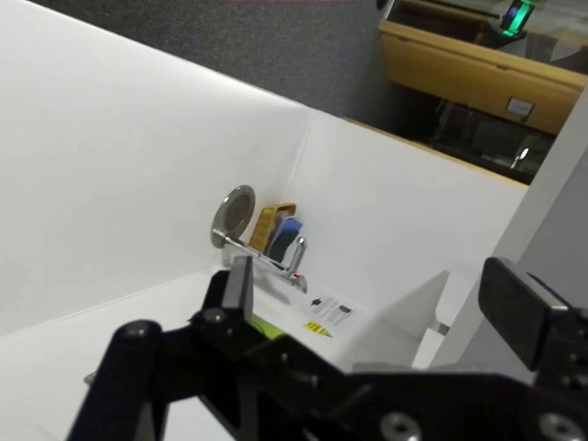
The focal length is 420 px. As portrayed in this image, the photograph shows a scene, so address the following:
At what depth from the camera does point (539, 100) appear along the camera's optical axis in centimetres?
449.5

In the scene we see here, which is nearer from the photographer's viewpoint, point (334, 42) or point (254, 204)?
point (254, 204)

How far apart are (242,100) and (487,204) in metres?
0.80

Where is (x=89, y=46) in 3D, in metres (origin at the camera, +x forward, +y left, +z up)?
(0.663, 0.329, 0.280)

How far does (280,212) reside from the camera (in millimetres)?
1502

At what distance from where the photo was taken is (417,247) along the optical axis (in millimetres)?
1404

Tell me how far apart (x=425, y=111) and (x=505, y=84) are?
276.1cm

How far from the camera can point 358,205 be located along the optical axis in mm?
1476

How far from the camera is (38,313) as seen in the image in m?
0.81

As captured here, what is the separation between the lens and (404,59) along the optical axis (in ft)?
16.04

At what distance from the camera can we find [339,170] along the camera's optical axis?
4.900ft

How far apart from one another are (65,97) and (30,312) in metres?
0.42

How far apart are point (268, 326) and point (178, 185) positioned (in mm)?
455

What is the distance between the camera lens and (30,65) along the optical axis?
596 millimetres

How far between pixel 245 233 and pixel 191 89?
64.0 centimetres

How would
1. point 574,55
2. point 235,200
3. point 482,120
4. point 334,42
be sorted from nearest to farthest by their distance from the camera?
point 235,200 < point 334,42 < point 574,55 < point 482,120

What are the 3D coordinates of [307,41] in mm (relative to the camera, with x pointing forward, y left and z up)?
(3181, -102, 1359)

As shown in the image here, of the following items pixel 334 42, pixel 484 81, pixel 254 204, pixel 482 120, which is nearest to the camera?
pixel 254 204

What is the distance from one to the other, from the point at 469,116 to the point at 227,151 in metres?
5.93

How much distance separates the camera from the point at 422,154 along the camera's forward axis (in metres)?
1.37

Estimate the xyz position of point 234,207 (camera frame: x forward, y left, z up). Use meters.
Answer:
(1.302, 0.185, 0.041)

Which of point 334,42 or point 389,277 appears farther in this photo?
point 334,42

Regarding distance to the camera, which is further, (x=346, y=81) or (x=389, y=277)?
(x=346, y=81)
